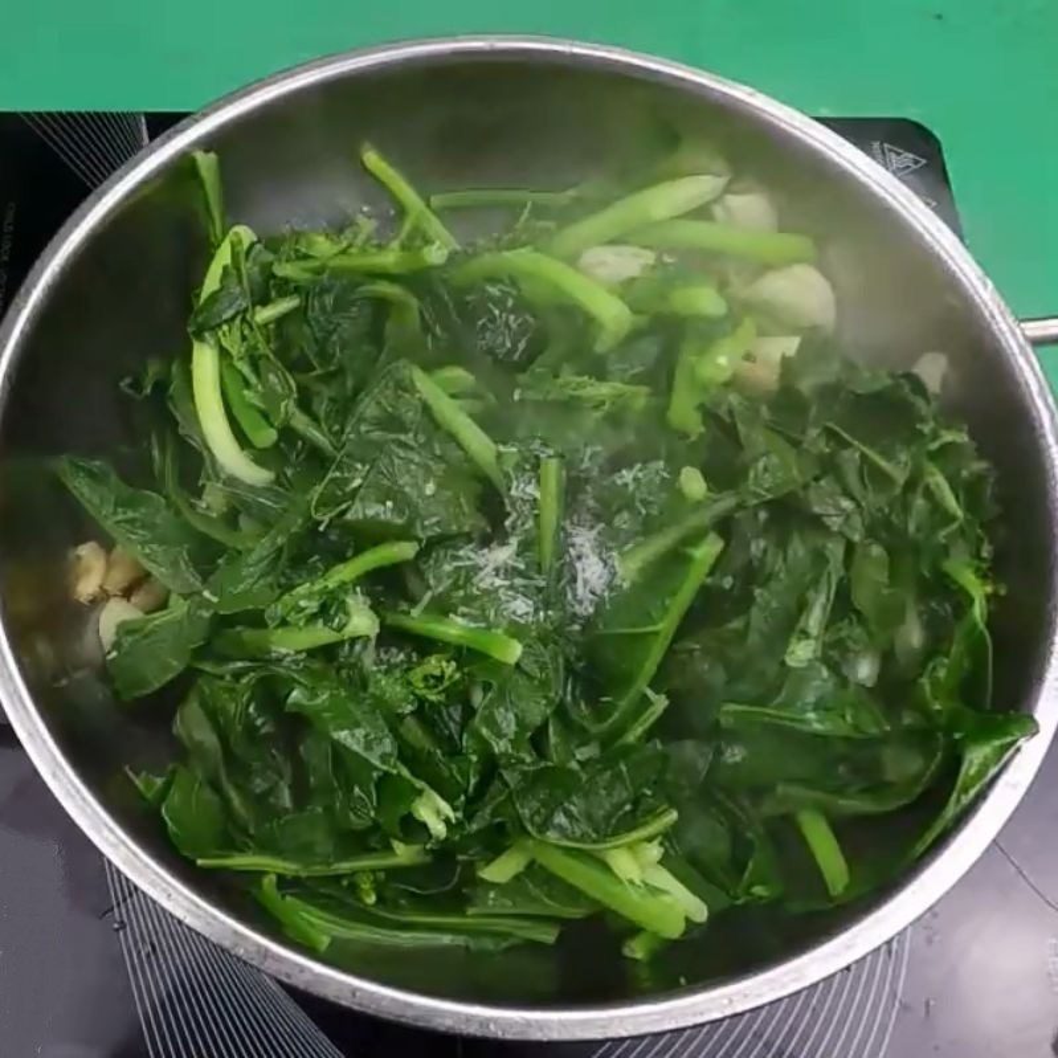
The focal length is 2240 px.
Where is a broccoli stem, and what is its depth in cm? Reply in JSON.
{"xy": [212, 379], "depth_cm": 61.9}
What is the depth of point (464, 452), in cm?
61.3
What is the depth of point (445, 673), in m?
0.58
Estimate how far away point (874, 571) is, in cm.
60.3
